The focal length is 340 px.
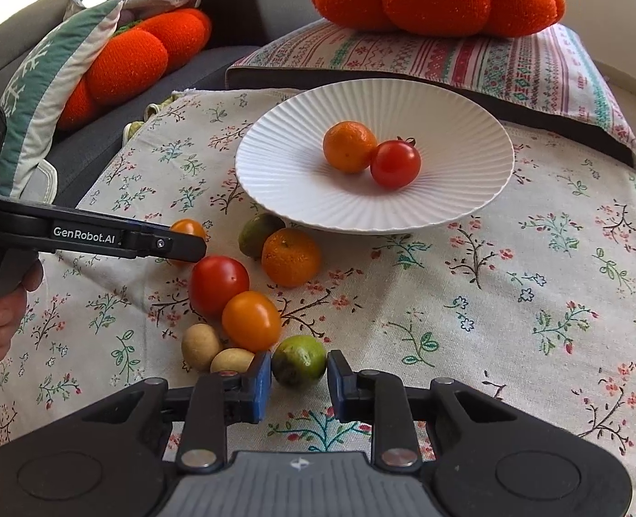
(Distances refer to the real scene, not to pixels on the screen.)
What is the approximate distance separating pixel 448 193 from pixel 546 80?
8.58 inches

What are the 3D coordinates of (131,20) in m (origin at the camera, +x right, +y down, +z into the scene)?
(-0.356, -0.482, 0.474)

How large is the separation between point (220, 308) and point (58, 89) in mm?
453

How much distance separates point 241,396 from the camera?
92 mm

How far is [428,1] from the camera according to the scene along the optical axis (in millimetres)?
262

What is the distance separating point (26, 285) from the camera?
14.1cm

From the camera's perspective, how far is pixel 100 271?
0.874 ft

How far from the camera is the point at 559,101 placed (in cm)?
25.4

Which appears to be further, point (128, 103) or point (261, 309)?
point (128, 103)

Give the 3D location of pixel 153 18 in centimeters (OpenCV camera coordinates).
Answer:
(-28.6, -44.3, 44.7)

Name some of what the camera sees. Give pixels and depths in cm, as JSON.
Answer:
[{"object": "red tomato", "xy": [219, 284], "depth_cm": 19.9}, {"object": "orange tomato", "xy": [251, 319], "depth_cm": 18.2}, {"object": "tangerine", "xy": [291, 256], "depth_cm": 20.0}, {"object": "green fruit", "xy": [299, 359], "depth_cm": 13.7}]

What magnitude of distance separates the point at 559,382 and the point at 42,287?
44.9 centimetres

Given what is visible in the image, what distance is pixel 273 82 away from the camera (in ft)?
1.37

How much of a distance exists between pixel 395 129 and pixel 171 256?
0.731 feet

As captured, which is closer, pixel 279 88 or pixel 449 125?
pixel 449 125

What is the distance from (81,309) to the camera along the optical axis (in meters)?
0.24

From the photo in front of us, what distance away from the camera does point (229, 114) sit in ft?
1.28

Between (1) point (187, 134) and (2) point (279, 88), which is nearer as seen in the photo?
(1) point (187, 134)
